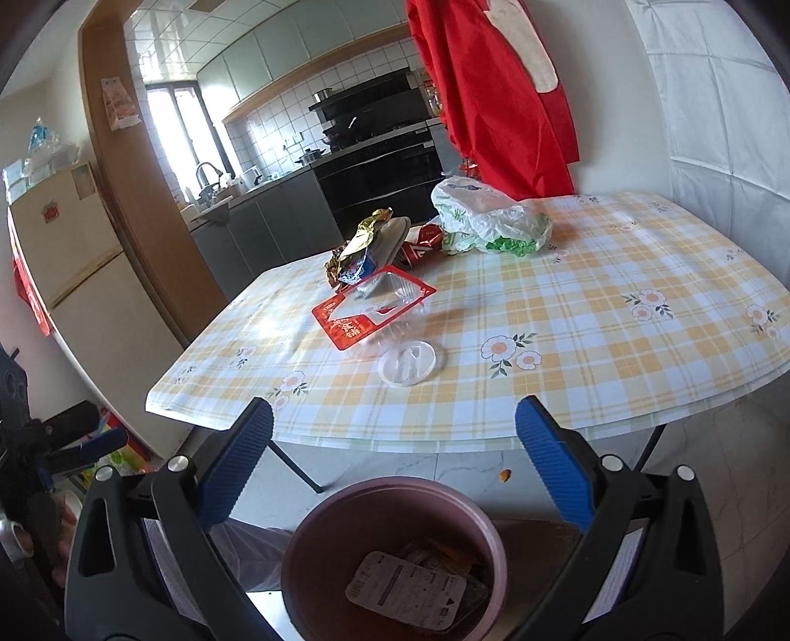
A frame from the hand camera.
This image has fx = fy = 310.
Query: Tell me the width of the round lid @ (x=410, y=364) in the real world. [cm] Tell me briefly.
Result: About 7.2 cm.
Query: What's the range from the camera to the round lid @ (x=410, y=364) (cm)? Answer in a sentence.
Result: The round lid @ (x=410, y=364) sits about 34.0 cm away.
